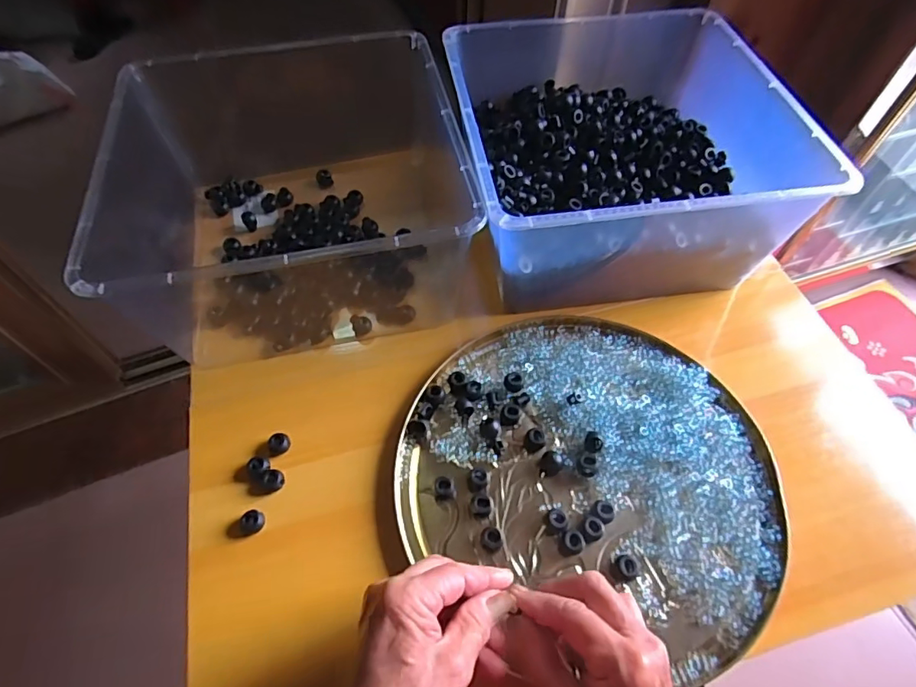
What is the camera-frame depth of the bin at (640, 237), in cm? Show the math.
Opposite edges: (474, 168), (858, 170)
Real size across the view ≈ 39.6 cm
Apparent size = √((858 − 474)² + (170 − 168)²) = 384 px
Focal length ≈ 520 px
Depth = focal length × real size ÷ apparent size = 520 × 39.6 ÷ 384 = 53.6 cm
